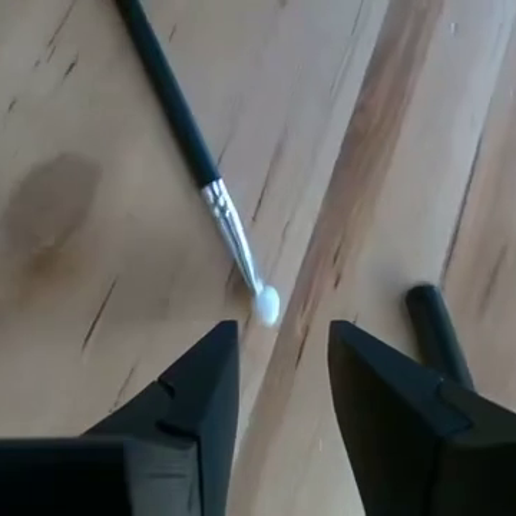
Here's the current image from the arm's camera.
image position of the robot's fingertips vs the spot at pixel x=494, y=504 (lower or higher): higher
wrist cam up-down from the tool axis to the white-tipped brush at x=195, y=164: 37 mm up
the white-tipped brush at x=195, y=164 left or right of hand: left
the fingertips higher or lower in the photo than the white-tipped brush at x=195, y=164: lower
